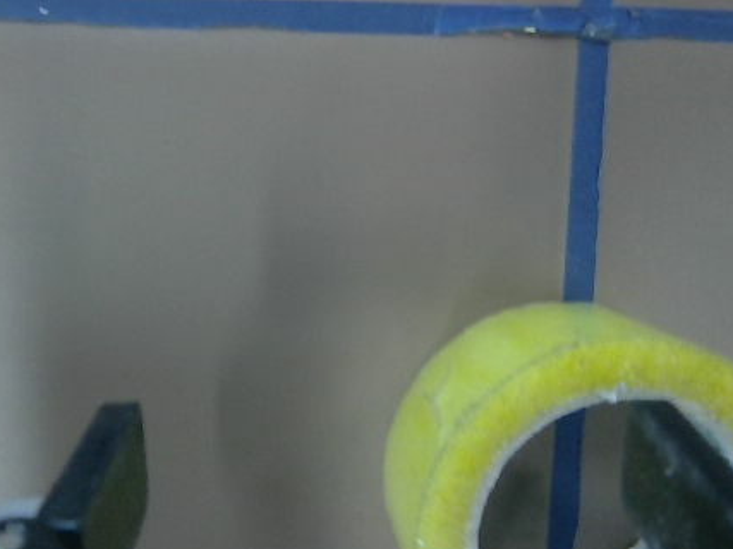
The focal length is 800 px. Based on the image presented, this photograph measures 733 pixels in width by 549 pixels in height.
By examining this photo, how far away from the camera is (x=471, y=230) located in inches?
10.14

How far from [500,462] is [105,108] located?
15.4 cm

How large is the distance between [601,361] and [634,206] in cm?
6.7

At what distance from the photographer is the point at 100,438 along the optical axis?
131mm

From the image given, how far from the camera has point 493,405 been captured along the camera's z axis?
0.219 m

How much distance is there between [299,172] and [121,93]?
2.35 inches

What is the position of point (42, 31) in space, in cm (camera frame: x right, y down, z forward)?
(-9.8, -7.3, 23.4)

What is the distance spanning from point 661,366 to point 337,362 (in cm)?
9.6

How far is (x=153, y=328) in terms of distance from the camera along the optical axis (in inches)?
9.88

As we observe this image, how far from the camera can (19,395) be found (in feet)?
0.818

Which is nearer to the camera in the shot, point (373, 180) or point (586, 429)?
point (373, 180)

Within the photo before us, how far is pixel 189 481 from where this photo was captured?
0.259 metres

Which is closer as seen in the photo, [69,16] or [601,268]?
[69,16]

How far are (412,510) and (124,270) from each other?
0.112 metres

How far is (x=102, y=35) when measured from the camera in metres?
0.236

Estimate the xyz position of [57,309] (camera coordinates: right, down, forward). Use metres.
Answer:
(-0.096, 0.011, 0.247)

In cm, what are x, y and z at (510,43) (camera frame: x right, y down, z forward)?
(4.5, -7.2, 25.0)

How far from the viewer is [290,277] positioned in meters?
0.253

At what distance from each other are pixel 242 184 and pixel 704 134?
0.148 metres

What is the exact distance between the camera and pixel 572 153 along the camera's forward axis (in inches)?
10.14

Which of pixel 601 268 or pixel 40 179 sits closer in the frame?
pixel 40 179
